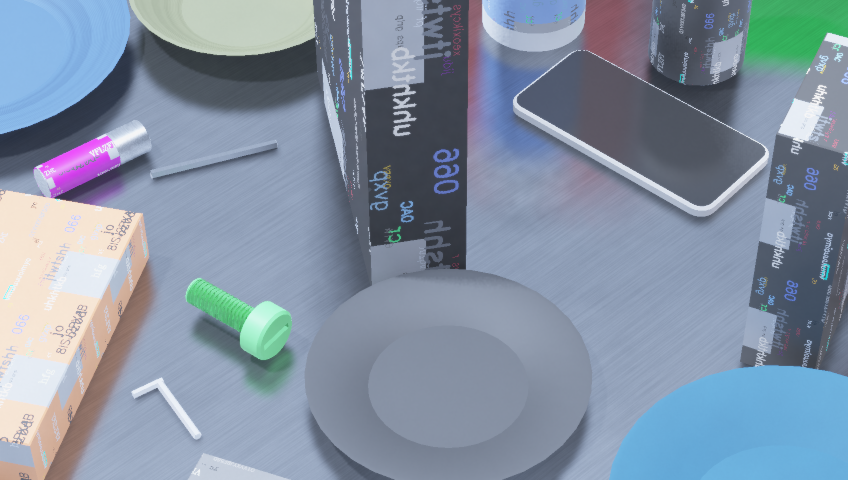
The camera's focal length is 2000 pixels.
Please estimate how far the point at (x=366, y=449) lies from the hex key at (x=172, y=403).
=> 11.3 centimeters
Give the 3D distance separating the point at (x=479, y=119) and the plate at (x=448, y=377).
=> 21.5 centimeters
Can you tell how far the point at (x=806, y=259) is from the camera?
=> 102.7 centimeters
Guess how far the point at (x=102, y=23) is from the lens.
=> 129.0 centimeters
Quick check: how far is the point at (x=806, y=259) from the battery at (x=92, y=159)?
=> 43.2 centimeters
